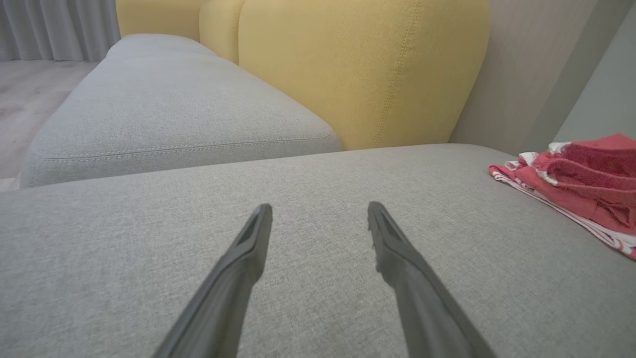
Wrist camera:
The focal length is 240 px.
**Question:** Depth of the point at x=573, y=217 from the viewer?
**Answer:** 26.5 cm.

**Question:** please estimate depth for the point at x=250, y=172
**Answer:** 26.6 cm.

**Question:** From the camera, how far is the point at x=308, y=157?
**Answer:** 33.3 cm.

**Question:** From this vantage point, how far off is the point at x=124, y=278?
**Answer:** 13.3 cm.

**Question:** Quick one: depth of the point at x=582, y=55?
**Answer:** 48.4 cm.

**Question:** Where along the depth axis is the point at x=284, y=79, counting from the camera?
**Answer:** 84.8 cm.

